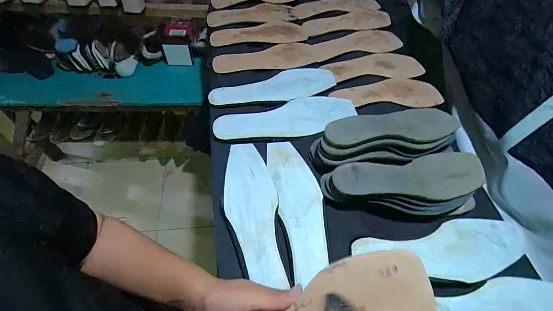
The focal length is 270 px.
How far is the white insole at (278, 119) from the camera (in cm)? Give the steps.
Endpoints: (215, 137), (354, 106)
Real size ≈ 27.3 cm
Size in pixels = √((354 − 215)² + (137 − 106)²) = 142 px
Depth = focal length × real size / size in pixels = 270 × 27.3 / 142 = 51.9 cm
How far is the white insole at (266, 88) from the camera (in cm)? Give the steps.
Endpoints: (209, 102), (334, 75)
Real size ≈ 26.9 cm
Size in pixels = √((334 − 209)² + (102 − 75)²) = 128 px
Depth = focal length × real size / size in pixels = 270 × 26.9 / 128 = 56.7 cm
